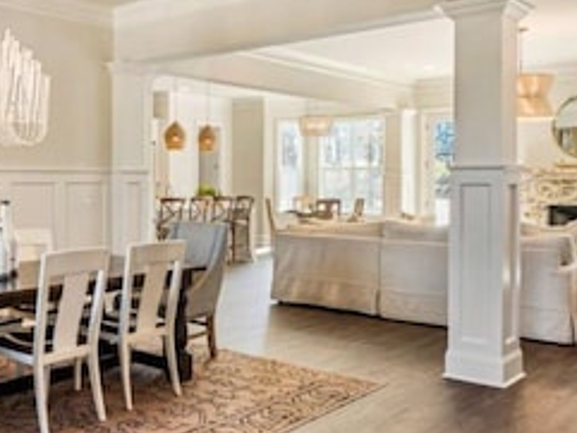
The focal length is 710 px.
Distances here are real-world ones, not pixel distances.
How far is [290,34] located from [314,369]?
249 centimetres

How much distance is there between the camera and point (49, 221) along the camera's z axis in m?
6.07

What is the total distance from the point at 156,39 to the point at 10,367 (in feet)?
10.2

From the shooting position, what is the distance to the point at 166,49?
616 centimetres

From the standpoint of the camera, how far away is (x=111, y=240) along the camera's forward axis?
6.66 metres

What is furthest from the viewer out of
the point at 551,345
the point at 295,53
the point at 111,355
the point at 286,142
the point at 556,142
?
the point at 286,142

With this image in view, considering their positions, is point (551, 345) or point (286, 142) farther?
point (286, 142)

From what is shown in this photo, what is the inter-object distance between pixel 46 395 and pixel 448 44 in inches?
250

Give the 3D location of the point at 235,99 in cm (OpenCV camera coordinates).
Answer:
(-99, -210, 1263)

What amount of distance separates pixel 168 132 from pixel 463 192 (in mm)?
6180

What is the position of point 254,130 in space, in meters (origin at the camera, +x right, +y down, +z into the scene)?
(-0.65, -1.55, 12.67)

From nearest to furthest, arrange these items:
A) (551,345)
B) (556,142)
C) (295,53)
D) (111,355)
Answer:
(111,355) → (551,345) → (295,53) → (556,142)

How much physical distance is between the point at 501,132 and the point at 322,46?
167 inches

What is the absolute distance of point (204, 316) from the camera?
482 cm

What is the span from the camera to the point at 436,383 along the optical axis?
15.0ft

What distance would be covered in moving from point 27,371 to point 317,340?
224 cm

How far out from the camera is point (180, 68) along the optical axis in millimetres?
7070

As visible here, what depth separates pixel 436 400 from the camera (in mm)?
4243

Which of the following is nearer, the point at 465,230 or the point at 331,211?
the point at 465,230

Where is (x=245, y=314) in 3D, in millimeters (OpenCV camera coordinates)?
(-431, 906, 6675)

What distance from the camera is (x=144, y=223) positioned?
22.5ft

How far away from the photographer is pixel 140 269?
3.86 m

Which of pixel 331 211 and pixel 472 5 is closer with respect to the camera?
pixel 472 5
